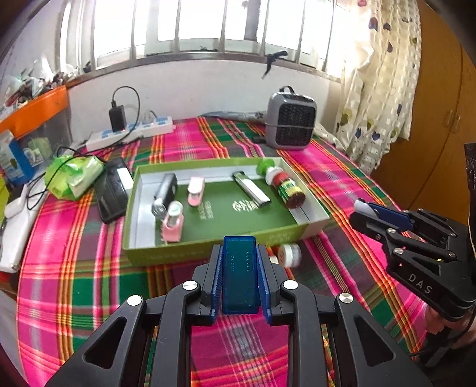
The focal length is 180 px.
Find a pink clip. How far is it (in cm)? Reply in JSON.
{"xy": [195, 190], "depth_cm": 22.9}
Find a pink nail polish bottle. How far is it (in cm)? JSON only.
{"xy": [172, 223], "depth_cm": 19.3}
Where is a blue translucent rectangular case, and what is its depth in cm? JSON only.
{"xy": [239, 285], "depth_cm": 9.8}
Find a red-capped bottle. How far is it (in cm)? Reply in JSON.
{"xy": [287, 186], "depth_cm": 25.4}
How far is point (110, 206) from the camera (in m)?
0.223
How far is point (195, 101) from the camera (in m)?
0.502
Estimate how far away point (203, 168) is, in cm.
27.2
